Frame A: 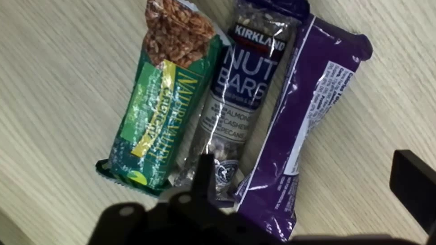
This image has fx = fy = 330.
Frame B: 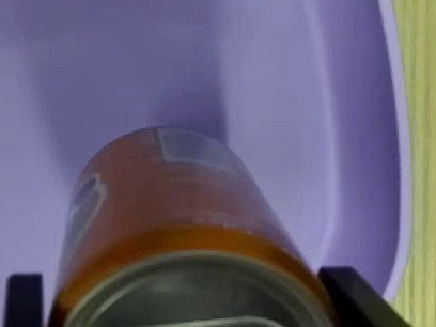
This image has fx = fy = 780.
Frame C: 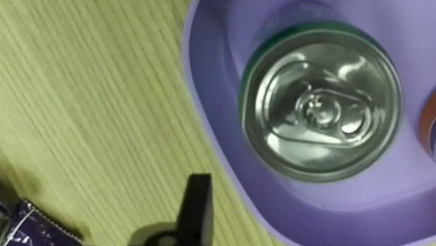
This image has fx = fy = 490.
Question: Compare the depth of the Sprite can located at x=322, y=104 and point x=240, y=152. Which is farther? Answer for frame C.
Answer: point x=240, y=152

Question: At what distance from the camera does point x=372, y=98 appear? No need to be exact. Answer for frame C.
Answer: 17 centimetres

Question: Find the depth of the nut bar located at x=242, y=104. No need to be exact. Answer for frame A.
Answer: 20 centimetres

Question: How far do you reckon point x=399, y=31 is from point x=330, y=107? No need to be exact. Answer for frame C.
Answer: 11 centimetres

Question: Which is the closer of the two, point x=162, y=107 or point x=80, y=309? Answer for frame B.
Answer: point x=80, y=309

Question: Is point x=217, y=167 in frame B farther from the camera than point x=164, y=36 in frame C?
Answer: no

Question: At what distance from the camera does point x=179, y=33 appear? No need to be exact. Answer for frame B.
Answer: 27 centimetres

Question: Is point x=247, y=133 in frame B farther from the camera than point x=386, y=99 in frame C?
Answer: yes

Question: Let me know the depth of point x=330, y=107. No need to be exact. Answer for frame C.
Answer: 17 centimetres

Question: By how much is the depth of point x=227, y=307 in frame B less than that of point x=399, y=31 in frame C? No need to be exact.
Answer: 11 centimetres

